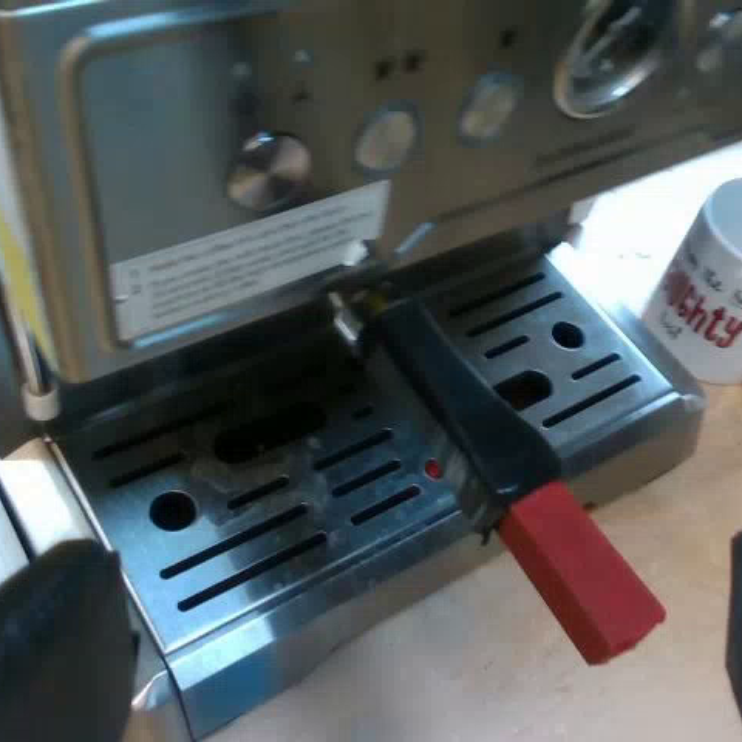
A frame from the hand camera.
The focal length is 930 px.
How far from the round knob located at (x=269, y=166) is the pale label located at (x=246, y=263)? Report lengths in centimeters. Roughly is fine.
Approximately 3 cm

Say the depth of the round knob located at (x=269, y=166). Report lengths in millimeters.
Approximately 198 mm

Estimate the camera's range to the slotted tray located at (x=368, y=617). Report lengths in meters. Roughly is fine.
Approximately 0.41 m

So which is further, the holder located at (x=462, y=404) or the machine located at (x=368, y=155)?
The holder

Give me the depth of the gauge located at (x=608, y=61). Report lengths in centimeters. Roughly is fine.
Approximately 24 cm

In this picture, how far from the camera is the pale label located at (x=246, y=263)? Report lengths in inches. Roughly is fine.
Approximately 9 in

